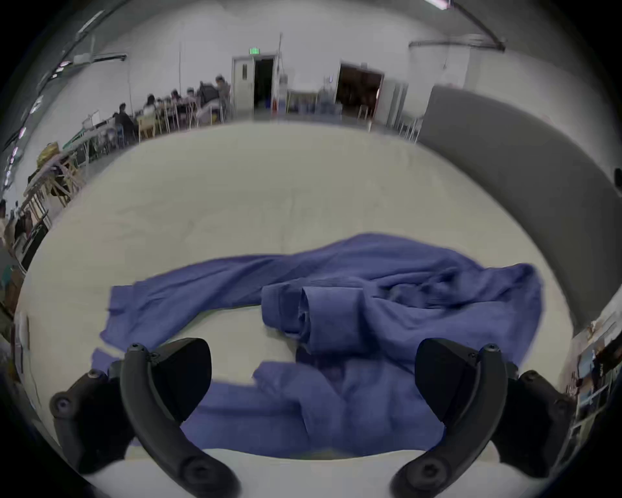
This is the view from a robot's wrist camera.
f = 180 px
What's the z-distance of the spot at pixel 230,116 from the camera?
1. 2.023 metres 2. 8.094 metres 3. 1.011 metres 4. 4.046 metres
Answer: 4
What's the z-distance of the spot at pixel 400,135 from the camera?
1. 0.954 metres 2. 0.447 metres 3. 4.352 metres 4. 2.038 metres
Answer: 3
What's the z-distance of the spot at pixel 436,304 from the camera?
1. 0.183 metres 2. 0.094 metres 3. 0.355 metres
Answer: 1
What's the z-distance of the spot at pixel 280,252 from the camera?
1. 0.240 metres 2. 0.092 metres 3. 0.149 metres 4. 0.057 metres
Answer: 1
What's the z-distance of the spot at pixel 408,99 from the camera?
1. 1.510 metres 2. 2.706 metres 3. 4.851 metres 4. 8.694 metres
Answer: 3
